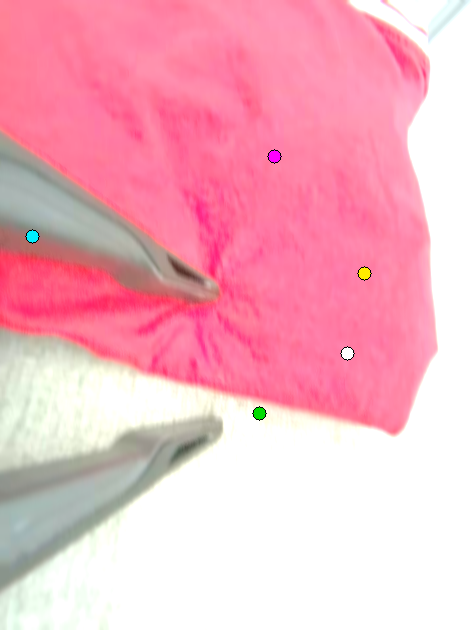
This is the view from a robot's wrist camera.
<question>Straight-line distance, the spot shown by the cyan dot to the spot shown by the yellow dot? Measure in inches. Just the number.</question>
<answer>3.8</answer>
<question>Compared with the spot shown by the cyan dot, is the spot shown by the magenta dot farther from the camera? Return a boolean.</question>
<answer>True</answer>
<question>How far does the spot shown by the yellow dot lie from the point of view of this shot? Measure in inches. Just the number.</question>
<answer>4.4</answer>
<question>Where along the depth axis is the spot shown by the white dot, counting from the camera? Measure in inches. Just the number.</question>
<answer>4.0</answer>
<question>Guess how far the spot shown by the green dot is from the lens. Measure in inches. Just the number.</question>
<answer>3.9</answer>
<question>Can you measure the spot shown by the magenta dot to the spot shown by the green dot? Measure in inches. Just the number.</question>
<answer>3.3</answer>
